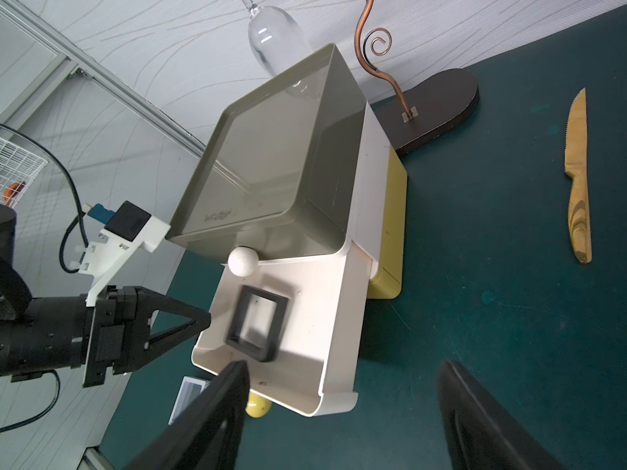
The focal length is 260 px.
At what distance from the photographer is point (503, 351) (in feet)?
0.831

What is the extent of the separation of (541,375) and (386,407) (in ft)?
0.512

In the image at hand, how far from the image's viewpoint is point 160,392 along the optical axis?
1.801 feet

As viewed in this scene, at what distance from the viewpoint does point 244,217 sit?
0.245 meters

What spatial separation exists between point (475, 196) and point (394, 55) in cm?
31.0

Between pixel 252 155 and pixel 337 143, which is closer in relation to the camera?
pixel 337 143

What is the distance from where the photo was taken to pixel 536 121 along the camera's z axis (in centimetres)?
33.1

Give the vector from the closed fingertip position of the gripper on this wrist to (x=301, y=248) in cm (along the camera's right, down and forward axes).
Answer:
(-2.3, -3.7, 16.2)

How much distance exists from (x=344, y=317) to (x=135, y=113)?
805mm

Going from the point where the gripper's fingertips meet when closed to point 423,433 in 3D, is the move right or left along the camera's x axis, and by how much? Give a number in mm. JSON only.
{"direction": "right", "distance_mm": 101}

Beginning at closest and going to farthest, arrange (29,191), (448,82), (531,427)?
(531,427) → (448,82) → (29,191)

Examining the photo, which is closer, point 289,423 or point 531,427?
point 531,427

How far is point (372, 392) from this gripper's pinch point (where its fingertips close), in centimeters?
25.8

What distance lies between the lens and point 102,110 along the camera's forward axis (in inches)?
27.36

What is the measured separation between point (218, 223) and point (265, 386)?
16.1 cm

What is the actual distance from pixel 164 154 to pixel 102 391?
0.566 meters

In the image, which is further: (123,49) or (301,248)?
(123,49)

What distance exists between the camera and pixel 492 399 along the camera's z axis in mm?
70

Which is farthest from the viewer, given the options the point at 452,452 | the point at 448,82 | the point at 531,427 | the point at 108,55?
the point at 108,55

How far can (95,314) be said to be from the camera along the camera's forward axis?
25.0cm

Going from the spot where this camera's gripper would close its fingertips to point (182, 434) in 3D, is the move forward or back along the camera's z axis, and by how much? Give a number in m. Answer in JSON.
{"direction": "back", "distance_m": 0.029}

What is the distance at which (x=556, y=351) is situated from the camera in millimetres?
230

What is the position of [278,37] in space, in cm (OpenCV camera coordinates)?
(-4.2, -22.9, 32.6)

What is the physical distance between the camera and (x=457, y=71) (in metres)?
0.428

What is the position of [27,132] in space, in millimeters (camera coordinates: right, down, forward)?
(-600, -201, 604)

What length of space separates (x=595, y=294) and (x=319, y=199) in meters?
0.272

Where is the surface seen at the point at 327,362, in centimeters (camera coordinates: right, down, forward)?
(1.3, 10.2, 22.9)
